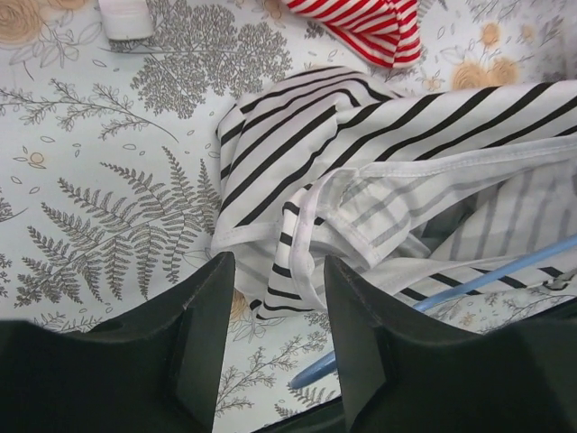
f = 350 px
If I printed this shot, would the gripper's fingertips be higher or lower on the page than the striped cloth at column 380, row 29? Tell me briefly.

In the shot, the gripper's fingertips appear lower than the striped cloth at column 380, row 29.

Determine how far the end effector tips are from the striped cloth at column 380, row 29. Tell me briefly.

About 22 centimetres straight-line.

